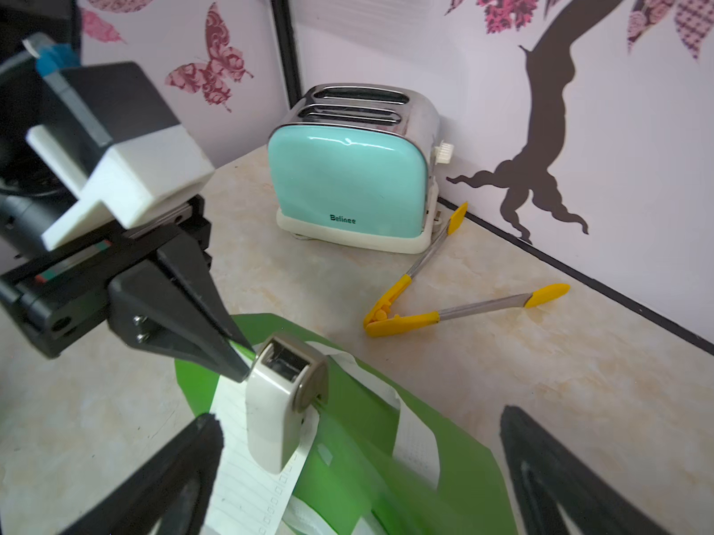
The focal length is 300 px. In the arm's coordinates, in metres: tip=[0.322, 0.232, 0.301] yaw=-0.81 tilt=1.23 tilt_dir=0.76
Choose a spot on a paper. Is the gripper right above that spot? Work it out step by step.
Paper: pixel (253, 493)
Where the gripper would land: (362, 527)
Error right in the picture ≈ -0.072 m
Error up in the picture ≈ 0.003 m
Picture right, in the arm's axes = (cos(yaw), sin(yaw)) = (cos(-0.81), sin(-0.81)) = (0.689, -0.724)
Picture up, in the arm's axes = (-sin(yaw), cos(yaw)) = (0.724, 0.689)
Move = error right × picture right + error up × picture up = -0.072 × (0.689, -0.724) + 0.003 × (0.724, 0.689) = (-0.047, 0.054) m
Target = tip + move = (0.322, 0.232) + (-0.047, 0.054) = (0.275, 0.286) m
Distance to move = √((-0.047)² + 0.054²) = 0.072 m
Lined up (within 0.02 m)? 0.072 ≥ 0.02, so no
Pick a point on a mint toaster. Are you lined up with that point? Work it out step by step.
Mint toaster: pixel (354, 151)
Where the gripper would land: (362, 527)
Error right in the picture ≈ -0.012 m
Error up in the picture ≈ 0.351 m
Picture right, in the arm's axes = (cos(yaw), sin(yaw)) = (cos(-0.81), sin(-0.81)) = (0.689, -0.724)
Picture up, in the arm's axes = (-sin(yaw), cos(yaw)) = (0.724, 0.689)
Move = error right × picture right + error up × picture up = -0.012 × (0.689, -0.724) + 0.351 × (0.724, 0.689) = (0.246, 0.251) m
Target = tip + move = (0.322, 0.232) + (0.246, 0.251) = (0.568, 0.483) m
Distance to move = √(0.246² + 0.251²) = 0.351 m
Lined up (within 0.02 m)? 0.351 ≥ 0.02, so no
